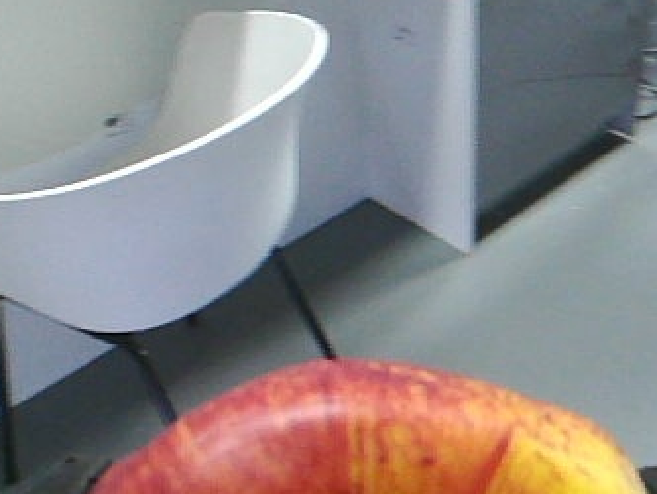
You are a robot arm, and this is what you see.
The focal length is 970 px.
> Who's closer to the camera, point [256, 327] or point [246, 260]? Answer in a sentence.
Point [246, 260] is closer to the camera.
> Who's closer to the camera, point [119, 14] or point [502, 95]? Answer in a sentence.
Point [119, 14] is closer to the camera.
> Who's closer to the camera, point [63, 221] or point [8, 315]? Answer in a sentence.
Point [63, 221] is closer to the camera.
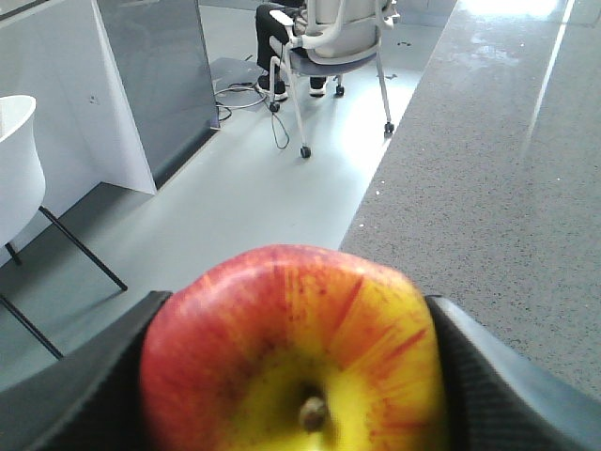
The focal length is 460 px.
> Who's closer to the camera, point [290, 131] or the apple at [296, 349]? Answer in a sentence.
The apple at [296, 349] is closer to the camera.
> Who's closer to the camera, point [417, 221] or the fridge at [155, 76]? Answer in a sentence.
Point [417, 221] is closer to the camera.
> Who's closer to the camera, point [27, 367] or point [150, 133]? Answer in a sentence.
Point [27, 367] is closer to the camera.
